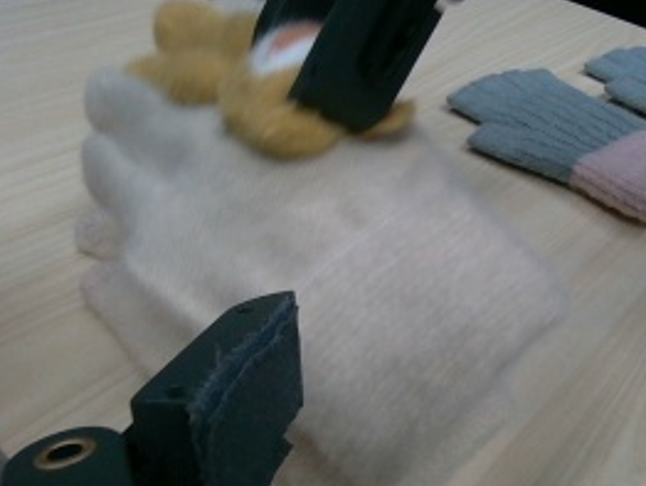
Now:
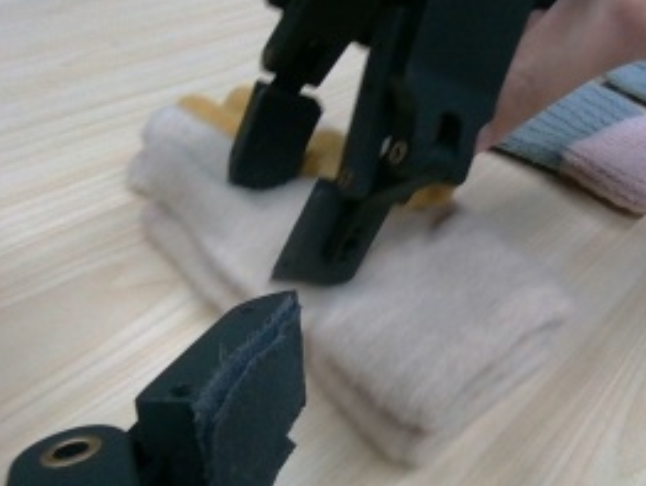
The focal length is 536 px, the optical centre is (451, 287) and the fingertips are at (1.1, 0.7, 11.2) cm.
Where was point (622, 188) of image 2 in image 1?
[630, 198]
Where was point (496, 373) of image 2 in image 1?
[504, 370]
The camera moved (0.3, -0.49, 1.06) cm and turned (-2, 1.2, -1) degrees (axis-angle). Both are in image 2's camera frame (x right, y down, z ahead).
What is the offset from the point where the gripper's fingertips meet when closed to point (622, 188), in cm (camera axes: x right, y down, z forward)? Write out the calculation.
In image 1: (630, 198)
Lens distortion: small
With the camera's turn undone = (630, 198) rotated by (2, -1.2, 1) degrees = (620, 182)
Shift in y = 182 - 188 = -6 px, too small to triangulate
Depth by eye ≈ 25.3 cm
Right of the camera = (x - centre x) × depth / focal length = (622 - 451) × 25.3 / 536 = 8.1 cm
Down from the camera = (y - centre y) × depth / focal length = (188 - 287) × 25.3 / 536 = -4.7 cm
From the fingertips = (right, down, depth) - fingertips = (8.1, -4.7, 25.3) - (1.1, 0.7, 11.2) = (7.0, -5.4, 14.1) cm
Would closing now pinch that exact spot? no
